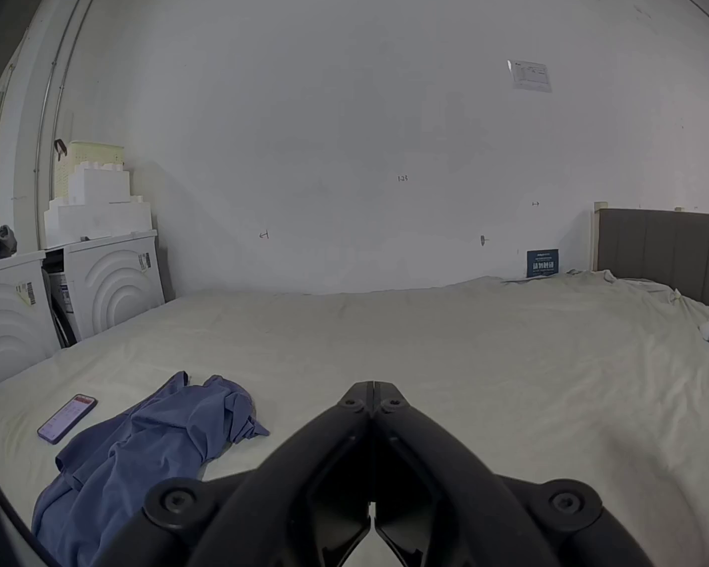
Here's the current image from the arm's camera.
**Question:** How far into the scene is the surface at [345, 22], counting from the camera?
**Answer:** 94.9 cm

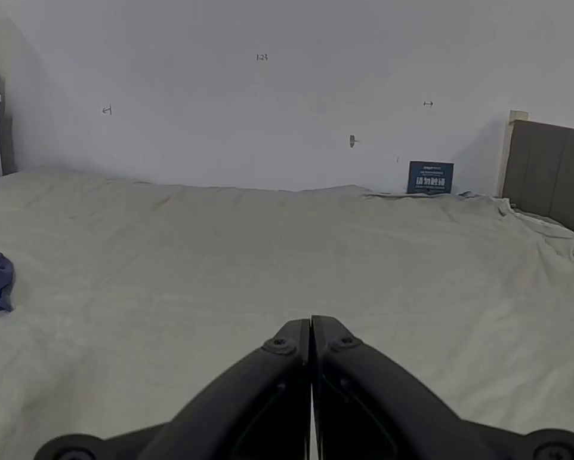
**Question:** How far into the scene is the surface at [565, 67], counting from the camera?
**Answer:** 94.8 cm

